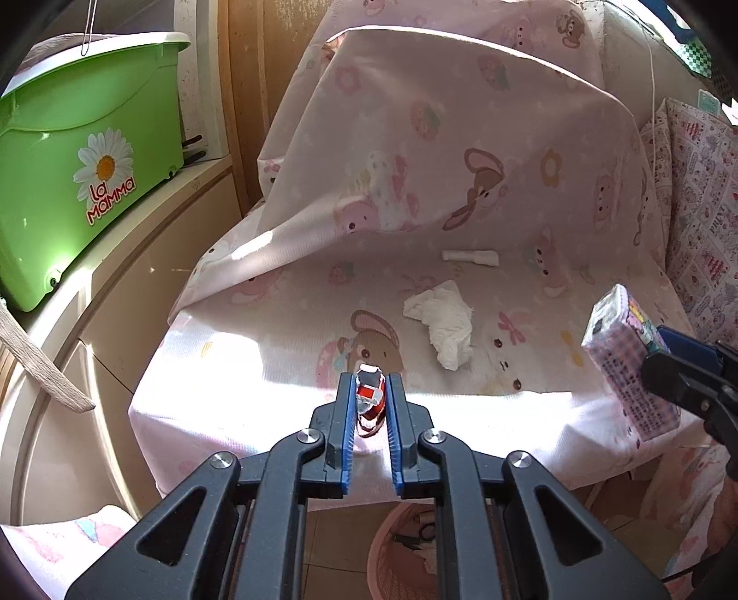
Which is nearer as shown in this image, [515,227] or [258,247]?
[258,247]

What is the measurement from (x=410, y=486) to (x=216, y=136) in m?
0.58

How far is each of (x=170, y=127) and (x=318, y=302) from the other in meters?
0.44

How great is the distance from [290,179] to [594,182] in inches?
11.09

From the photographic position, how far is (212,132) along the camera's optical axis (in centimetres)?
39.6

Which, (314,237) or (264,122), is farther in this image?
(264,122)

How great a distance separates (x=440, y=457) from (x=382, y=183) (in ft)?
0.50

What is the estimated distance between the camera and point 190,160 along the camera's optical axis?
0.42 meters

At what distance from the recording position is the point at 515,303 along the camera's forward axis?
209mm

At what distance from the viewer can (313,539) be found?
386 millimetres

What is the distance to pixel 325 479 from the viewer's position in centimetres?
6.7

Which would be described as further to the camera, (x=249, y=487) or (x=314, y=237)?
(x=314, y=237)

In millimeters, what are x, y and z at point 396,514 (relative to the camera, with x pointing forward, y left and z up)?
(263, -34, -238)

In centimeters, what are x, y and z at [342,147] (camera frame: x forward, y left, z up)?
(17.4, 1.7, 11.1)

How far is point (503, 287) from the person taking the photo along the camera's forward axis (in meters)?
0.22

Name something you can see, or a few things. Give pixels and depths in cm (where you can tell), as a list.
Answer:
- green bin (69, 184)
- cloth-covered seat (276, 360): 16.9 cm
- small white paper roll (471, 257): 24.1 cm
- pink basket (405, 553)
- crumpled white tissue (442, 323): 17.1 cm

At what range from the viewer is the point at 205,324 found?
186 millimetres

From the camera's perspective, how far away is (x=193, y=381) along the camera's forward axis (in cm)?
15.3
